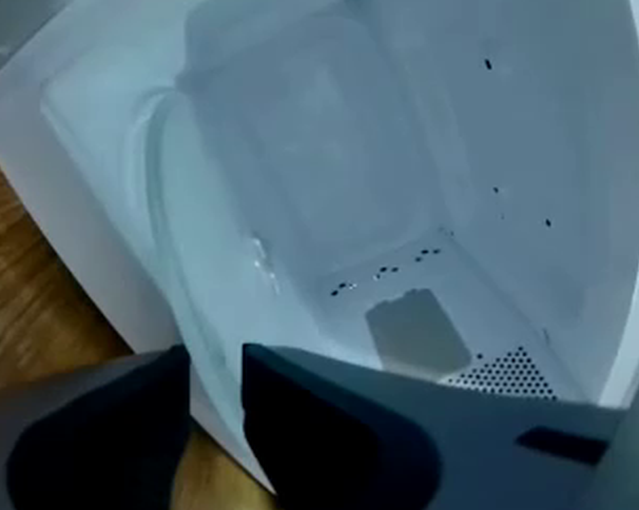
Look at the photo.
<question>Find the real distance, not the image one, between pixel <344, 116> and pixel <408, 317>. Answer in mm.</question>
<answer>194 millimeters</answer>
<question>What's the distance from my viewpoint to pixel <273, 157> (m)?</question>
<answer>0.308 meters</answer>
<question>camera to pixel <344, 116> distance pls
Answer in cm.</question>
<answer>29.5 centimeters</answer>
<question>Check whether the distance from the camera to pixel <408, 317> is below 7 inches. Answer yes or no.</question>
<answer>no</answer>
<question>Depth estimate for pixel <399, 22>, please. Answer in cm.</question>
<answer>22.1 centimeters</answer>
